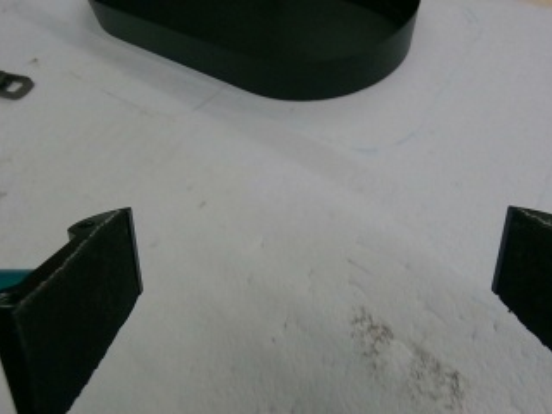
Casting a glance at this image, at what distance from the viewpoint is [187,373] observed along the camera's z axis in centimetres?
15.6

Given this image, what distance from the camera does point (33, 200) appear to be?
0.22 m

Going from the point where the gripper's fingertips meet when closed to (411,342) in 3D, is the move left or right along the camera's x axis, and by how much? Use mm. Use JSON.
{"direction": "right", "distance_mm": 47}

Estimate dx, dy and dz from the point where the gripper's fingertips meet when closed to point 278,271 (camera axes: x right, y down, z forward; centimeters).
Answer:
(-0.7, 2.4, 6.6)

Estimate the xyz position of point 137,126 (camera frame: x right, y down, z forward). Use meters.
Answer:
(-0.092, -0.053, 0.247)

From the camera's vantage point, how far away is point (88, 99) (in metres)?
0.27

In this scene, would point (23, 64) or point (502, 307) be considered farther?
point (23, 64)

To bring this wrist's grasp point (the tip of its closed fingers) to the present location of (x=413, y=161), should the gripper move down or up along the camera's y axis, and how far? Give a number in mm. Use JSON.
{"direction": "up", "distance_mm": 32}

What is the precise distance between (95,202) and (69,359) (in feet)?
0.54

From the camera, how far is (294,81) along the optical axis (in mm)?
234

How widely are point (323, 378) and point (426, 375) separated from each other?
0.133 ft

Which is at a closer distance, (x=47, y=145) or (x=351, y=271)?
(x=351, y=271)

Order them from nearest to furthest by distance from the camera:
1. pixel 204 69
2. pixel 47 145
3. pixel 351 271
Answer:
pixel 351 271 → pixel 47 145 → pixel 204 69

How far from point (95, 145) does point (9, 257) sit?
0.273ft

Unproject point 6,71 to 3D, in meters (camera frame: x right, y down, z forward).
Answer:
(-0.219, -0.110, 0.301)

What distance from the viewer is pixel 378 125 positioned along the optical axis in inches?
8.94

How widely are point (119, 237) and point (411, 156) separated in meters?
0.17

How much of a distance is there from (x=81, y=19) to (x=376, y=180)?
31.2 cm

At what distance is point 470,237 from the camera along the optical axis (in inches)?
7.04

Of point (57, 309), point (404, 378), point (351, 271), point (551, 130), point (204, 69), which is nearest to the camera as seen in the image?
point (57, 309)

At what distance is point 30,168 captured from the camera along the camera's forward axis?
0.23 meters

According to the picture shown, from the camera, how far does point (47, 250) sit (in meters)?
0.20

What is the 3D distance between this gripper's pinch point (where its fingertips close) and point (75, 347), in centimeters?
6.6

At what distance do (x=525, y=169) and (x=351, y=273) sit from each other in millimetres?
112

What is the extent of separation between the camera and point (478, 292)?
163 millimetres

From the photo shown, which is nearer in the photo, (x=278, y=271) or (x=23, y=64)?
(x=278, y=271)

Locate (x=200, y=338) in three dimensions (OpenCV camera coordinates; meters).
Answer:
(-0.033, 0.058, 0.163)
